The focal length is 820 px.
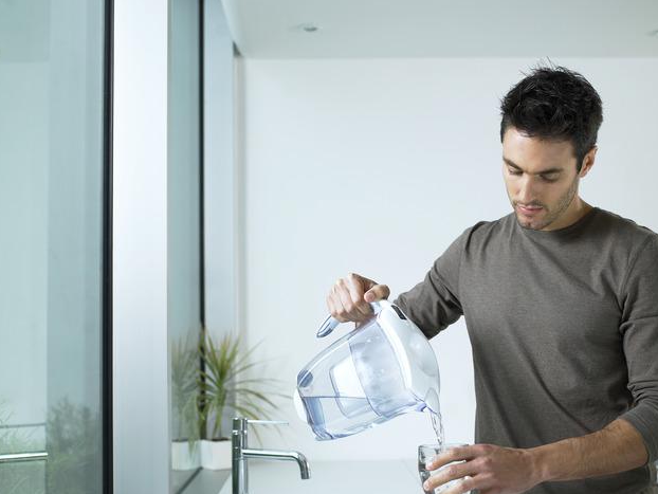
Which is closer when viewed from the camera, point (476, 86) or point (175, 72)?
point (175, 72)

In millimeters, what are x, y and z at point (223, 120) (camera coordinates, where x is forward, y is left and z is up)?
(3154, 400, 482)

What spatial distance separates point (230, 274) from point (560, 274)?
5.76 feet

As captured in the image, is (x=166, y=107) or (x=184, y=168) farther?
(x=184, y=168)

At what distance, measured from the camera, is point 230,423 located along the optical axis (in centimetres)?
307

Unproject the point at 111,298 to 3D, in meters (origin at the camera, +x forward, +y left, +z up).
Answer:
(1.59, 0.42, -0.10)

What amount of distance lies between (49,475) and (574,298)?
3.10 feet

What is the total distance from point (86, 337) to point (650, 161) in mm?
2493

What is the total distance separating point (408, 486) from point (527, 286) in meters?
1.19

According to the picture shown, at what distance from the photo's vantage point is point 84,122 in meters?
1.47

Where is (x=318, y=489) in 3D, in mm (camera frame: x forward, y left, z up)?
(2501, 31, -743)

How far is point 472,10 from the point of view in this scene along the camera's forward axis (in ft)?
8.82

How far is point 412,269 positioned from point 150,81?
5.70 feet

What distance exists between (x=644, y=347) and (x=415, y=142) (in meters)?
1.94

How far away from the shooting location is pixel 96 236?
1.54 meters

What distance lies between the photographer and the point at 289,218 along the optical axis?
3.19 meters

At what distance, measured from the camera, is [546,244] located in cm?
158

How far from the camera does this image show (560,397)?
4.96 ft

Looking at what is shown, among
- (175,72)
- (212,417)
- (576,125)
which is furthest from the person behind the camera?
(212,417)

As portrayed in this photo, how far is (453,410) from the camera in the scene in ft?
10.3

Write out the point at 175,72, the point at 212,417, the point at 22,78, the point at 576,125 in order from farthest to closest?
the point at 212,417, the point at 175,72, the point at 576,125, the point at 22,78

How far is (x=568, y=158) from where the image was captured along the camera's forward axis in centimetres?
144

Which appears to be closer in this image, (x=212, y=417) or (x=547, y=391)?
(x=547, y=391)
